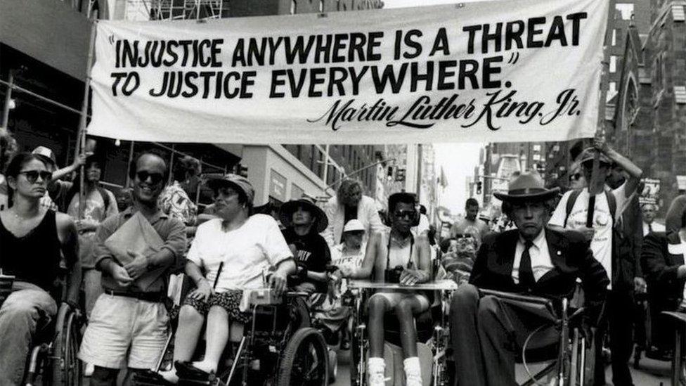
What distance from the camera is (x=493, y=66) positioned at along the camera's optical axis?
571 cm

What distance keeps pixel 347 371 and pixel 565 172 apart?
226 feet

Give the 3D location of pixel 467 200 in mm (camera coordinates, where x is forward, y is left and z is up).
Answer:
(11008, -1904, -118)

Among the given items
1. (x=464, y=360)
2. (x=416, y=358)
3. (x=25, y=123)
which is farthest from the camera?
(x=25, y=123)

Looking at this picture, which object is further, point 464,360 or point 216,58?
point 216,58

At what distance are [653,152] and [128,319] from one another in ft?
115

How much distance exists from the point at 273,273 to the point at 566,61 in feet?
8.88

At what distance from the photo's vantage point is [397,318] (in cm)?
562

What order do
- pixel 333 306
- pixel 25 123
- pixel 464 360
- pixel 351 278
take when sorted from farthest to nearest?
pixel 25 123
pixel 333 306
pixel 351 278
pixel 464 360

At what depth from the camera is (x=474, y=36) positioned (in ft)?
19.0

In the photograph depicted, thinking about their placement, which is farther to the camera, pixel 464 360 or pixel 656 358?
pixel 656 358

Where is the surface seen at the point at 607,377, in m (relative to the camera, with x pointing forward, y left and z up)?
(8.10, -2.97, -2.07)

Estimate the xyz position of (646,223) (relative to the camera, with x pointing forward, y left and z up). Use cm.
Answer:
(934, -393, -40)

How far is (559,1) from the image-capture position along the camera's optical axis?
5.54 m

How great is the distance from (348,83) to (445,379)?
8.29ft

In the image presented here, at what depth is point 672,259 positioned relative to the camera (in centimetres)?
618

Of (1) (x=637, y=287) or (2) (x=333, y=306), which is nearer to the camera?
(1) (x=637, y=287)

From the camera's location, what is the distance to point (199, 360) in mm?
4797

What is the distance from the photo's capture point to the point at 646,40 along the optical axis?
39375 millimetres

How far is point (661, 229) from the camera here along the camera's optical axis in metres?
12.0

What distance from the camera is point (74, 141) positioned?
15.6 meters

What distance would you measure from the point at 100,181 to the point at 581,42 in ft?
45.4

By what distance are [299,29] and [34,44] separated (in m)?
9.22
